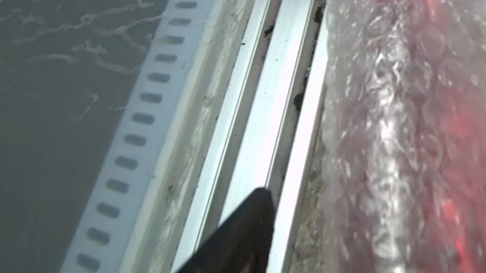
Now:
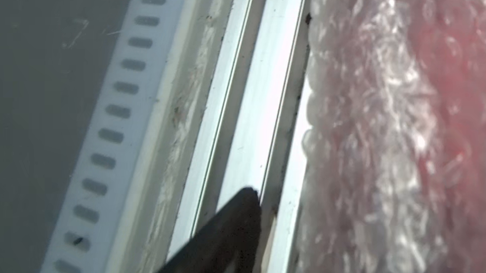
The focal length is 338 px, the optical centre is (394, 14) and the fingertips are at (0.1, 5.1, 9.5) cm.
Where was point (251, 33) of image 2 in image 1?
[244, 113]
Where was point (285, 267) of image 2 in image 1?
out of view
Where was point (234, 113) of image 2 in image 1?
[223, 192]
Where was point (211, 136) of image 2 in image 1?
[201, 214]
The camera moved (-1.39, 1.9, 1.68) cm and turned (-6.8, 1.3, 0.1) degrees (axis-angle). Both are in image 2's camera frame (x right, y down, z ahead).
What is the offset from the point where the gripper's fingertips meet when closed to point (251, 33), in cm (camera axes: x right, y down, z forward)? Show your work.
Same point in image 1: (244, 113)
Lens distortion: small, but non-square pixels can throw off triangulation
Depth by eye: about 16.2 cm
Right of the camera = (x - centre x) * depth / focal length = (251 - 394) * 16.2 / 338 = -6.9 cm
Down from the camera = (y - centre y) * depth / focal length = (33 - 14) * 16.2 / 338 = 0.9 cm
Offset = (right, down, depth) - fingertips = (-6.9, 0.9, 16.2) - (0.1, 5.1, 9.5) = (-7.0, -4.2, 6.7) cm
If I closed now, would that point be between the fingertips? no
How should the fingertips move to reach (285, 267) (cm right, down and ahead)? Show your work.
Same point in image 1: out of view, so can't triangulate
Depth by eye: about 12.8 cm
Right of the camera: about -4.2 cm
Down from the camera: about 9.0 cm
Offset = (right, down, depth) - fingertips = (-4.2, 9.0, 12.8) - (0.1, 5.1, 9.5) = (-4.3, 3.9, 3.3) cm
If I closed now, would that point be between the fingertips? no
